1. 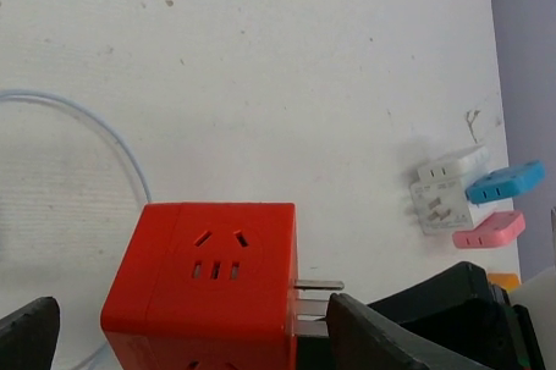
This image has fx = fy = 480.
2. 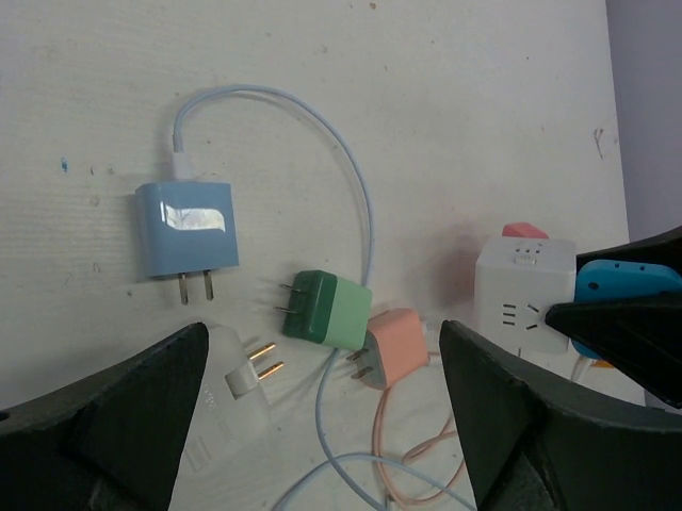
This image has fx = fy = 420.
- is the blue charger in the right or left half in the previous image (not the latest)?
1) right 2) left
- 1) right
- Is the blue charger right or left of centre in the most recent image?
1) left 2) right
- 1) left
